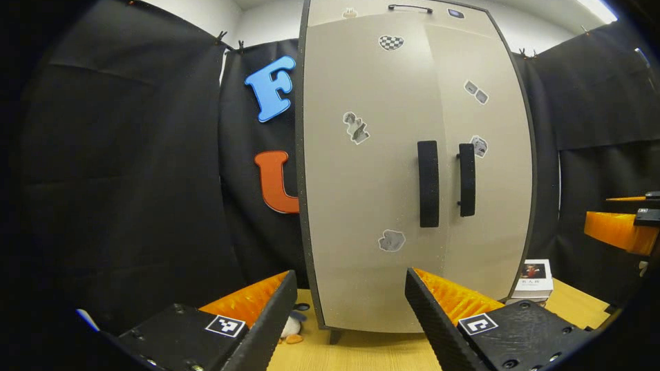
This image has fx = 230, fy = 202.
1. I need to know which is nearer the camera, point 412,72 or point 281,89. Tell me briefly.
Closer: point 412,72
2. What is the distance between point 325,242 and point 281,89, measured point to point (inches)? Tell me briefly.
36.4in or so.
3. Can you tell if point 533,216 is more than 30in away from the camera?
no
4. If I'm looking through this camera, how far away is point 305,217 (inches)? Tell me briefly.
Point 305,217 sits about 16.6in away.
5. Depth reading at point 280,163 (inches)? Tell me briefly.
Approximately 40.1in.
6. How far does point 325,242 lie from the point of view of this shot (inches)? Tell me briefly.
16.3in.
7. Report the depth value at point 261,119. [inches] Tell me briefly.
Estimated at 40.3in.
